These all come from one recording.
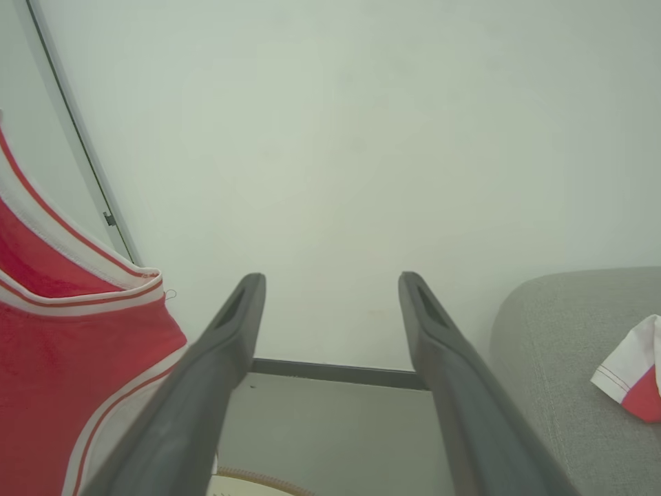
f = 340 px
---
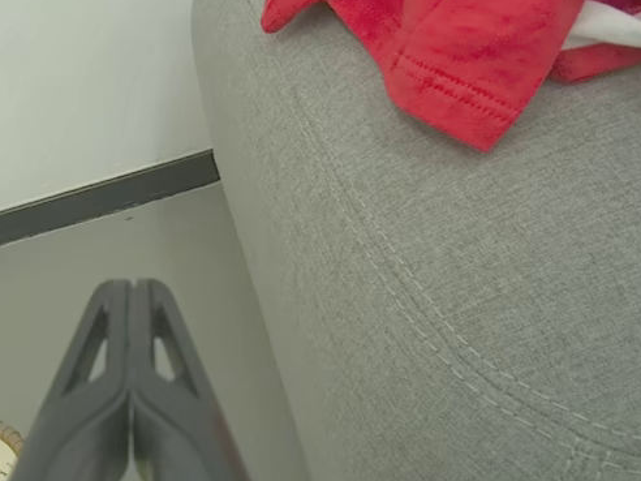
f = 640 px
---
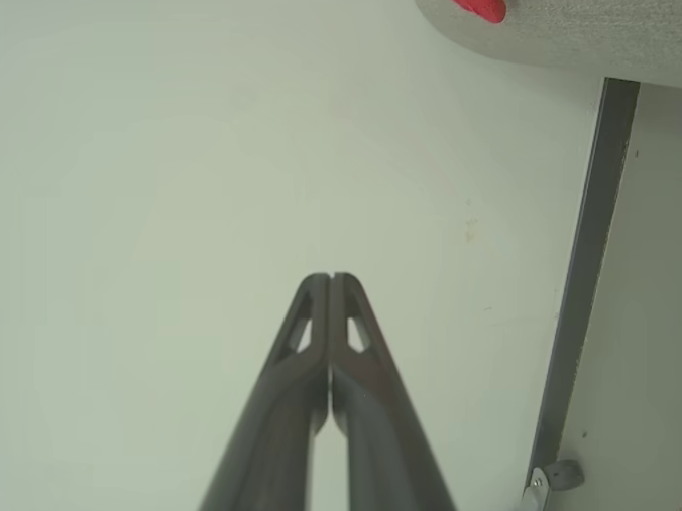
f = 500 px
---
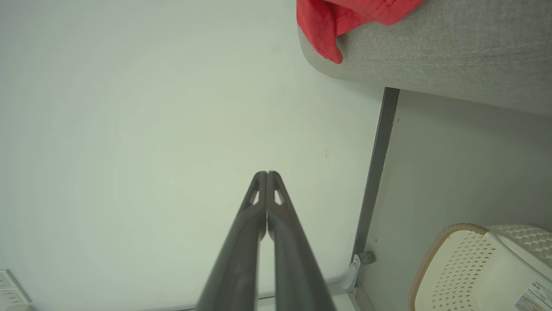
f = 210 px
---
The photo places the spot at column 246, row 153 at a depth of 64.8 centimeters.
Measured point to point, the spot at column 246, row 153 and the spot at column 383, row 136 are 46.0 centimeters apart.
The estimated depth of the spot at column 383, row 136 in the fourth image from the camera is 71.1 centimeters.
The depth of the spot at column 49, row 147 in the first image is 78.1 centimeters.
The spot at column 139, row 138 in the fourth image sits 55.1 centimeters from the camera.
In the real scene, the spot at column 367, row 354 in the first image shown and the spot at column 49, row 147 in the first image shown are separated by 86.8 centimeters, point to point.
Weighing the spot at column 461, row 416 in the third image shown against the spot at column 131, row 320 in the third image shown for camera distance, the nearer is the spot at column 131, row 320 in the third image shown.
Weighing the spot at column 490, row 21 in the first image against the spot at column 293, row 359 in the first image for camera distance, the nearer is the spot at column 490, row 21 in the first image.
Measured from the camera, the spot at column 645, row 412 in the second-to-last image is 68.4 centimeters away.
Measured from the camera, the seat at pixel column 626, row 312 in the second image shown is 22.6 centimeters away.
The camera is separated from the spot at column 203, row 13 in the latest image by 47.3 centimeters.
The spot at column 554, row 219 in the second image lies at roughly 25.2 centimeters from the camera.
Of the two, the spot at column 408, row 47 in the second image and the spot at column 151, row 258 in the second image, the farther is the spot at column 151, row 258 in the second image.
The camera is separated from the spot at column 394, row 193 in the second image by 28.3 centimeters.
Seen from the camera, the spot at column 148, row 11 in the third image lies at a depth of 52.0 centimeters.
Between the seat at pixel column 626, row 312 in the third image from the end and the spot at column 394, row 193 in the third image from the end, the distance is 9.5 centimeters.
